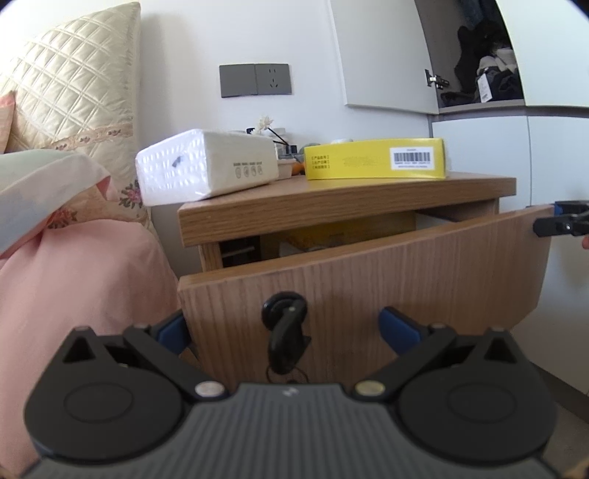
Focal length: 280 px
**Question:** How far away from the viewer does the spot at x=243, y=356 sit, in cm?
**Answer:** 12.6

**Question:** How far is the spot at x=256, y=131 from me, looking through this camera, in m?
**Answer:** 0.517

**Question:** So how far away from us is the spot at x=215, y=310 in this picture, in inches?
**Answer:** 4.7

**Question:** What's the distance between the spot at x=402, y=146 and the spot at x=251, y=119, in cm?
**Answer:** 44.9

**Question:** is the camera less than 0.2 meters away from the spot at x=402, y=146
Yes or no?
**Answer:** No.

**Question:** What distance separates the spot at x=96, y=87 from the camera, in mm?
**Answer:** 343

